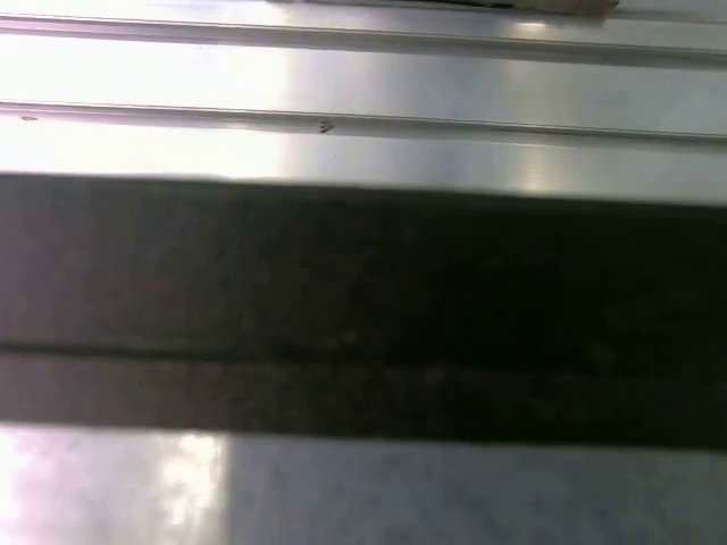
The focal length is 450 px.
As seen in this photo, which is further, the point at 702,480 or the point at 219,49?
the point at 219,49

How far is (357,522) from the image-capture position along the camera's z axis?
163 millimetres

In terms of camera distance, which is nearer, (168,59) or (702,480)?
(702,480)

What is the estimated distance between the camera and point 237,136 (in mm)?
202

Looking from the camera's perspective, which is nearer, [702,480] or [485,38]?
[702,480]

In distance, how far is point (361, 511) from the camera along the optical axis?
0.164 m

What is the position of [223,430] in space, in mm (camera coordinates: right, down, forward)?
(-51, 57, 166)

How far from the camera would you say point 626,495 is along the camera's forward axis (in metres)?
0.167

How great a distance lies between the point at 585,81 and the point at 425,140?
78 mm

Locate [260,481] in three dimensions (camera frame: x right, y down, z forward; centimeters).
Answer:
(-3.7, 7.5, 16.5)

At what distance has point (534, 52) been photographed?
0.668 feet

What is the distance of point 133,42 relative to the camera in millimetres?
201

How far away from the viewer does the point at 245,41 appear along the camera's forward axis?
0.203 m

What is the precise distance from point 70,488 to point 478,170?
207 mm

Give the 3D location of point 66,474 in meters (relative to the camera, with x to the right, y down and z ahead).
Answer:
(-0.109, 0.073, 0.164)

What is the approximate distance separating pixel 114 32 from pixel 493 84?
17.3 cm

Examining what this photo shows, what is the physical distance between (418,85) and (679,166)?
0.124 m

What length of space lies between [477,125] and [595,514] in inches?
6.49

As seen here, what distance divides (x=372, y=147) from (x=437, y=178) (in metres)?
0.033

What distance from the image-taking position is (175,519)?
0.163 meters

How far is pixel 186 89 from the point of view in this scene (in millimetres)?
201
